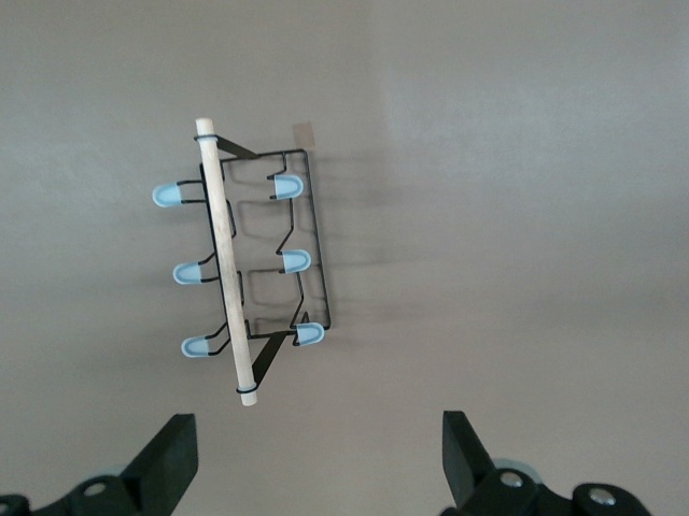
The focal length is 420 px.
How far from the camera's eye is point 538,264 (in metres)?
0.52

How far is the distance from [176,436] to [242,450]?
0.49 m

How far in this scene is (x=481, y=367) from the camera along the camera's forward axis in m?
0.54

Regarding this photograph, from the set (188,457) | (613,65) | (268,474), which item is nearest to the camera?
(188,457)

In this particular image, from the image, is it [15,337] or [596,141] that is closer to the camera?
[596,141]

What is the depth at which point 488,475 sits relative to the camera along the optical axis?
0.11 meters

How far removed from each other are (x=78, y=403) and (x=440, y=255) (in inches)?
20.54

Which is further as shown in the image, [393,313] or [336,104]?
[393,313]

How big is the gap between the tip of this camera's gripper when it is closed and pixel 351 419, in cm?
42.1

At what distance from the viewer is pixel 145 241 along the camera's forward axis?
0.52m

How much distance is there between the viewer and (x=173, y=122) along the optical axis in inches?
19.69

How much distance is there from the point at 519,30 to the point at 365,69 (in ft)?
0.60

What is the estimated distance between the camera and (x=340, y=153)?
504 mm

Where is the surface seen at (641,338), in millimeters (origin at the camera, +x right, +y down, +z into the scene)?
(380, 98, 535)

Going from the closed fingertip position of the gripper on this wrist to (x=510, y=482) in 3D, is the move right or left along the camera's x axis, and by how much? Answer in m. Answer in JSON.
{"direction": "right", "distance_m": 0.050}

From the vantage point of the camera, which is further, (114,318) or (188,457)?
(114,318)

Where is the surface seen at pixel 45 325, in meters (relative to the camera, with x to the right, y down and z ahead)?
(-0.396, 0.082, 0.542)

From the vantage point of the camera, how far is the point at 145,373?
55.1 cm

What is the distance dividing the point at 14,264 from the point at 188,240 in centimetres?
23.0

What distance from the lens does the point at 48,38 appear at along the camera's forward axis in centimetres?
48.7

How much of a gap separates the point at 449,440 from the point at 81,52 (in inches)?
22.94

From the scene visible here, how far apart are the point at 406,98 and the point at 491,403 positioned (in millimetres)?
406

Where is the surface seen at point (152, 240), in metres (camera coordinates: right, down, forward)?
(-0.246, -0.028, 0.523)

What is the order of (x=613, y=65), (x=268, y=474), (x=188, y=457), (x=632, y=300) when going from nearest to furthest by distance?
(x=188, y=457), (x=613, y=65), (x=632, y=300), (x=268, y=474)

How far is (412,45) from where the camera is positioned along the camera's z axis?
484mm

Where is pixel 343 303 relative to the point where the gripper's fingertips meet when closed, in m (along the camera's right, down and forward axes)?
(0.005, -0.010, 0.369)

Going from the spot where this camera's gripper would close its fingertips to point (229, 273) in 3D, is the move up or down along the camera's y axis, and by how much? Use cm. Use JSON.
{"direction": "up", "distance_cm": 5.3}
